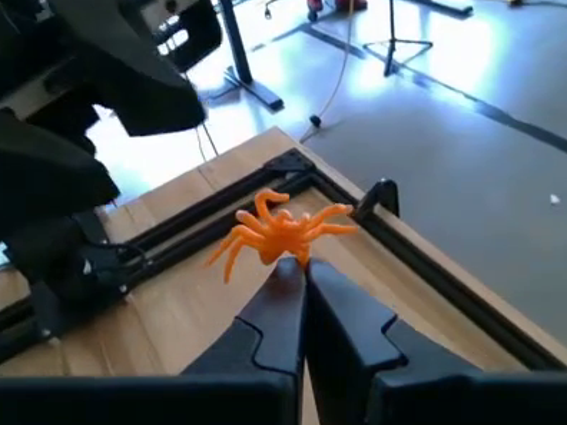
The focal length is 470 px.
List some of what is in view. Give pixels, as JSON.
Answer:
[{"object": "orange spider", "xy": [281, 231]}]

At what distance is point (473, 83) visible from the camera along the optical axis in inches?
91.07

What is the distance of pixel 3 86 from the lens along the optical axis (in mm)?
159

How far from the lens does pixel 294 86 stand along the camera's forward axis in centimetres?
262.1

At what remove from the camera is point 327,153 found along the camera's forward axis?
2.151 metres

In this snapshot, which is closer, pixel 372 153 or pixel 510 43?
pixel 372 153

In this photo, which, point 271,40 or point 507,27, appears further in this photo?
point 271,40

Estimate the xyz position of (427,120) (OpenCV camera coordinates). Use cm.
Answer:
(66.9, -42.9, 218.7)

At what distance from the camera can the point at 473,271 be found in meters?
1.566

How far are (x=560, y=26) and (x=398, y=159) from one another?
1.366 metres

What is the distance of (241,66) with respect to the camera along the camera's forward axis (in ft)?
8.729

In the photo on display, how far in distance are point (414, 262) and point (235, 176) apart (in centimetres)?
32.2

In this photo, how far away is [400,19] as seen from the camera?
2.976 meters

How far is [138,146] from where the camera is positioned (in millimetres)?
2492

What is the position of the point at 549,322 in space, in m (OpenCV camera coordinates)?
(0.772, 0.321, 1.391)

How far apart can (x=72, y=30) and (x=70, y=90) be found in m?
0.036

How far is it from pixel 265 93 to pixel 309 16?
101.3 centimetres

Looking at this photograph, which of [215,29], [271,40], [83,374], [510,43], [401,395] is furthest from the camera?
[271,40]
